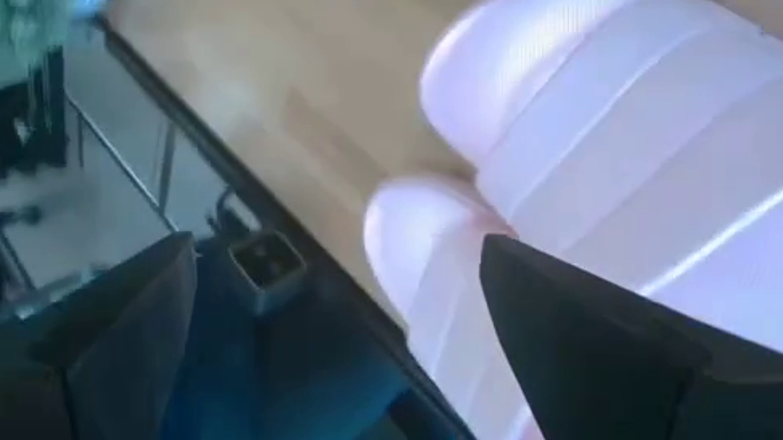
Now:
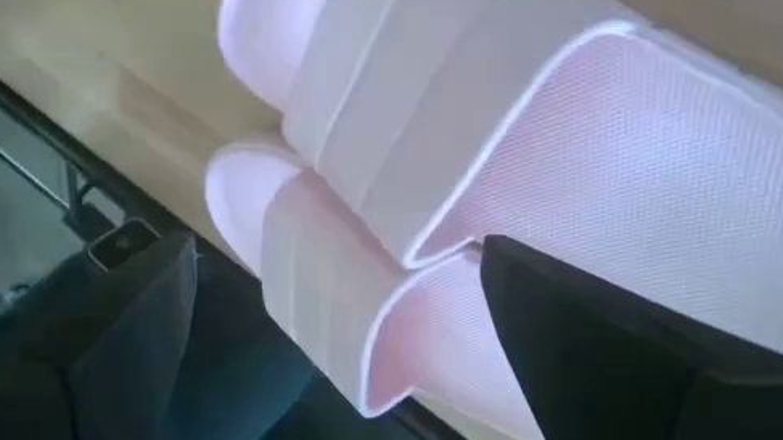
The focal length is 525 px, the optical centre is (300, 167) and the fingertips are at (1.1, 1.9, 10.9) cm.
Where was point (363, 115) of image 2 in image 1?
[577, 184]
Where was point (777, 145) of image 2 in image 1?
out of view
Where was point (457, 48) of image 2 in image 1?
[704, 137]
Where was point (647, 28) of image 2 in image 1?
out of view
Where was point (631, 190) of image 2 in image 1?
out of view
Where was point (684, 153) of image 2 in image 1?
out of view
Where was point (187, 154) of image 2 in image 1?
[344, 182]
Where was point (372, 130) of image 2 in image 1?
[585, 200]
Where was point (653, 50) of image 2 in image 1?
out of view
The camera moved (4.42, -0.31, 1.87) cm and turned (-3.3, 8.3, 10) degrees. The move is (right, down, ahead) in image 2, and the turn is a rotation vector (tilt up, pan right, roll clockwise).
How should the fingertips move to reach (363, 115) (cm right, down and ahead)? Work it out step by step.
Same point in image 1: (577, 184)
Lens distortion: small
Corrected for the turn = (577, 184) rotated by (3.3, -8.3, -10) degrees = (483, 115)
Shift in x = 483 − 363 = 120 px
Pixels from centre = 483 − 300 = 183 px
Depth = (focal length × move right − pixels from centre × move ahead) / shift = (525 × 4.42 − 183 × 1.87) / 120 = (2320.5 − 342.21) / 120 = 1978.29 / 120 = 16.5 cm
Right of the camera = (x − centre x) × depth / focal length = (363 − 300) × 16.5 / 525 = 2.0 cm
Down from the camera = (y − centre y) × depth / focal length = (115 − 167) × 16.5 / 525 = -1.6 cm
Offset = (right, down, depth) − fingertips = (2.0, -1.6, 16.5) − (1.1, 1.9, 10.9) = (0.9, -3.5, 5.6) cm
Between the fingers? no
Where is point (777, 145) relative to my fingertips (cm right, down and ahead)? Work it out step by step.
Same point in image 1: out of view, so can't triangulate
Depth by eye ≈ 12.9 cm
Right of the camera ≈ 11.9 cm
Down from the camera ≈ -0.5 cm
Offset = (right, down, depth) − fingertips = (11.9, -0.5, 12.9) − (1.1, 1.9, 10.9) = (10.8, -2.4, 2.0) cm
Between the fingers? no
